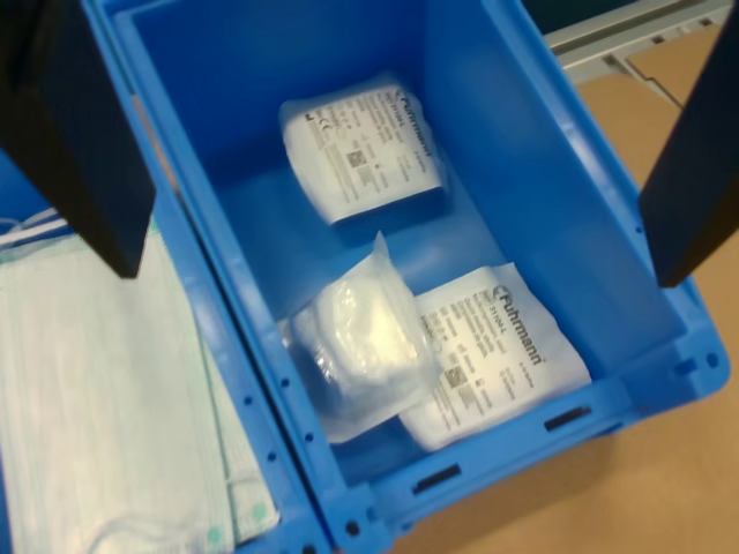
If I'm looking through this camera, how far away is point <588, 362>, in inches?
13.0 in.
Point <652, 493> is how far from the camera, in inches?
13.0 in.
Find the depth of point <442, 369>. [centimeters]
32.3 cm.
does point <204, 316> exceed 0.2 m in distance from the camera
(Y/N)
Y.
